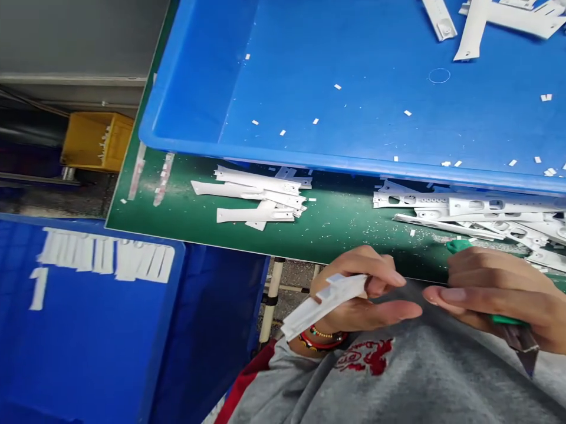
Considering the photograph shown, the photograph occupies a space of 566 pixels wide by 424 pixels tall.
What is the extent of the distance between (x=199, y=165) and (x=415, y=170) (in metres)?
0.29

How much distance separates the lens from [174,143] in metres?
0.22

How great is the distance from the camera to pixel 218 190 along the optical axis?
278 millimetres

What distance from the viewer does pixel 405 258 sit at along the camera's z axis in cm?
19.0

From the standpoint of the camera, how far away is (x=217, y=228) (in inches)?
11.70

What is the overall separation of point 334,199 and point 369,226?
0.06 m

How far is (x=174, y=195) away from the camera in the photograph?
33.0cm

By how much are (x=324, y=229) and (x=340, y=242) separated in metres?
0.03

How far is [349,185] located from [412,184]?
0.07 metres

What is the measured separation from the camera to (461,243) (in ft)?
0.47

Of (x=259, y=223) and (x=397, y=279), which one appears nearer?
(x=397, y=279)

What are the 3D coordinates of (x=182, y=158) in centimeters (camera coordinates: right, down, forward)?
(-13.4, -10.1, 32.9)

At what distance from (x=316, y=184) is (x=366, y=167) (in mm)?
99

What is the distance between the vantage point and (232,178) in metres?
0.26

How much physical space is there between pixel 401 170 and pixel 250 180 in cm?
17.4

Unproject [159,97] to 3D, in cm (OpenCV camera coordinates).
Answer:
(-11.3, -14.8, 23.1)

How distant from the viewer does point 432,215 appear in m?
0.17

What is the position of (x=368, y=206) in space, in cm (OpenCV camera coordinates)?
(10.0, -0.8, 21.0)

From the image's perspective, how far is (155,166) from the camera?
0.34 m
